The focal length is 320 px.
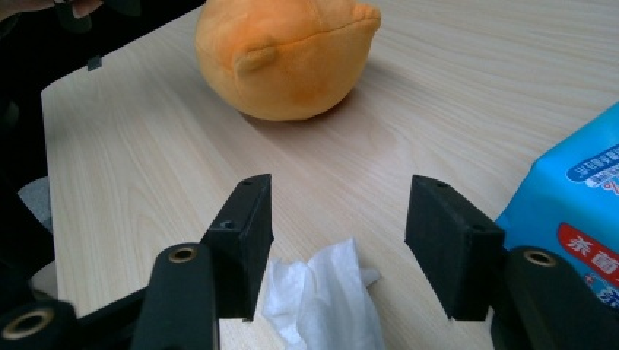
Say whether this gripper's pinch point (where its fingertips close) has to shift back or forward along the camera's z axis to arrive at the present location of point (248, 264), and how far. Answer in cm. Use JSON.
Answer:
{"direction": "back", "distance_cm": 3.7}

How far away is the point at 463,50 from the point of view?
28.2 centimetres

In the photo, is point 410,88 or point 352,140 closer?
point 352,140

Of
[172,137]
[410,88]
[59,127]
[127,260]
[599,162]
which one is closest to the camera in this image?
[599,162]

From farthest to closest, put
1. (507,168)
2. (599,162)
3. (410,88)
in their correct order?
(410,88) > (507,168) > (599,162)

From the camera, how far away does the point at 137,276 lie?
209mm

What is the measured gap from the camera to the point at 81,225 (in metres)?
0.258

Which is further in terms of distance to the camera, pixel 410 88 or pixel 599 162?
pixel 410 88

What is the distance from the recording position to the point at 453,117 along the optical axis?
0.231 meters

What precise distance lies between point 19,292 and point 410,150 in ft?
1.316

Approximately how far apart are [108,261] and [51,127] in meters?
0.272

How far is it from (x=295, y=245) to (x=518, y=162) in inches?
5.75

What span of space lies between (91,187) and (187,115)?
0.111 meters

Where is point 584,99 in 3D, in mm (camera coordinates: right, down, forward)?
(186, -51, 212)

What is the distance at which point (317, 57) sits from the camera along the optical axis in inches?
8.13

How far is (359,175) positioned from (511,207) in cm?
10.1

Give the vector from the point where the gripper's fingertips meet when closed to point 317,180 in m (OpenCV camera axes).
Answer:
(-0.003, -0.003, 0.113)

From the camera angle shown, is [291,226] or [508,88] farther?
[508,88]

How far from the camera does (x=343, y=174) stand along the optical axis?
22.2 centimetres

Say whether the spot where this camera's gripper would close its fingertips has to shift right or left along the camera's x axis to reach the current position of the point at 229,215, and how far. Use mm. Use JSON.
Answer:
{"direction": "left", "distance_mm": 28}

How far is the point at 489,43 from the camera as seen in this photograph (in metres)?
0.280

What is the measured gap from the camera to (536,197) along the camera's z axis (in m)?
0.120

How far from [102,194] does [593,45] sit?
1.372 ft

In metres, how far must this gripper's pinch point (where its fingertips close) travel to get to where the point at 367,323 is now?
0.063

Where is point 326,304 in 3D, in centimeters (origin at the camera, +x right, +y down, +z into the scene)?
(0.8, 5.7, 13.9)

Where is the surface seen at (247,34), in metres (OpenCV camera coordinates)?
(-0.038, -0.087, 0.196)

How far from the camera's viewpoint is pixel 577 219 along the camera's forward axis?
0.354 feet
